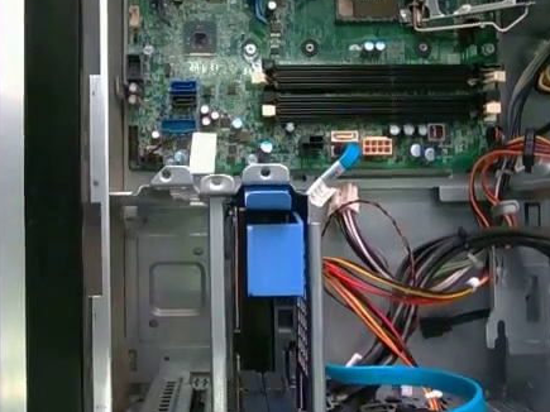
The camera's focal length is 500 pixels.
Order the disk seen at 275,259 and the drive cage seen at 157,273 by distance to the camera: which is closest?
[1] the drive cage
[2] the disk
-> [2] the disk
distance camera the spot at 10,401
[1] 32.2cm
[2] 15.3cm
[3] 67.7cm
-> [1] 32.2cm
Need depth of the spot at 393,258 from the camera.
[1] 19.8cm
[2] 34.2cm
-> [2] 34.2cm
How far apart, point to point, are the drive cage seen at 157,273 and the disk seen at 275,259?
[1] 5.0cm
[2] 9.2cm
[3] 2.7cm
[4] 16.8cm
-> [4] 16.8cm
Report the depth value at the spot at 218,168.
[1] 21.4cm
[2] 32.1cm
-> [2] 32.1cm
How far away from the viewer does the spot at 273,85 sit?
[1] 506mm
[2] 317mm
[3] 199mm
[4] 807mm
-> [2] 317mm
